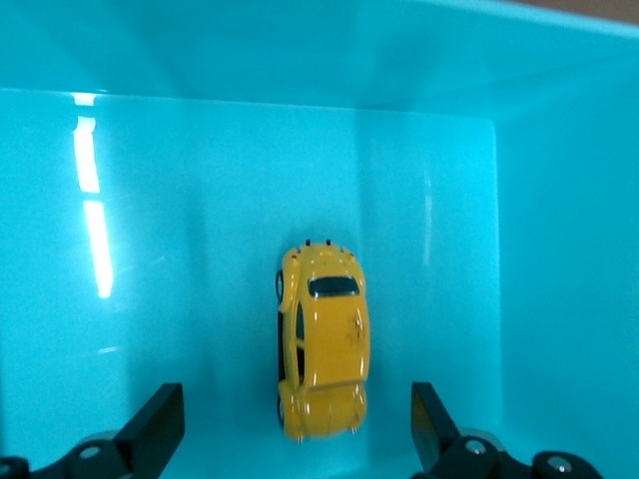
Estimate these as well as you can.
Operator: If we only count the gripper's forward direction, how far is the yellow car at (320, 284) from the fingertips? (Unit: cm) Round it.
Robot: About 1 centimetre.
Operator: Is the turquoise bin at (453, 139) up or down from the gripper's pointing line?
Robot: Move the gripper up.
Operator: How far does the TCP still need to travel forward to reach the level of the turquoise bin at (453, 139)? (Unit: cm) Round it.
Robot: The turquoise bin at (453, 139) is 8 centimetres ahead.
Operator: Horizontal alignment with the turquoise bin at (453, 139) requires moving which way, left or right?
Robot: Going by the photo, right.
